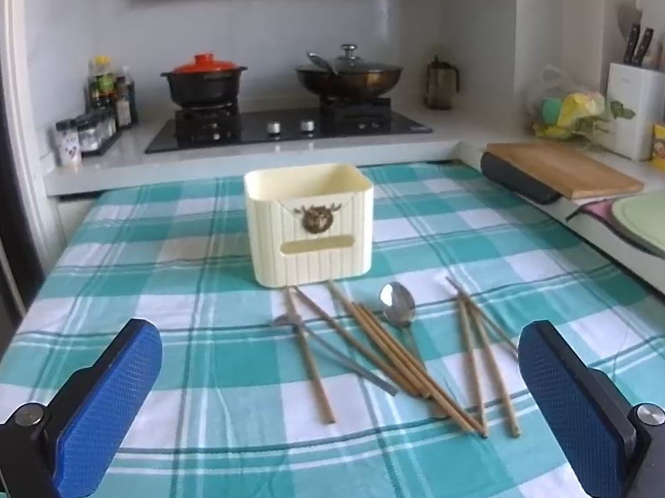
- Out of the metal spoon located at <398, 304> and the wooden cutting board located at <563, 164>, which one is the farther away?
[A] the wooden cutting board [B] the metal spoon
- [A]
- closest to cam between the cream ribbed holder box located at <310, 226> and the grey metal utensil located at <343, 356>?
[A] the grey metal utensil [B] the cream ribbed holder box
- [A]
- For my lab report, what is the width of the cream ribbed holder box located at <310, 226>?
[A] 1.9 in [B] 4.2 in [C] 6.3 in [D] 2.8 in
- [C]
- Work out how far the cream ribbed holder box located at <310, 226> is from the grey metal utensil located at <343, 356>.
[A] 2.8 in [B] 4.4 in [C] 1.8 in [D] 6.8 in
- [D]
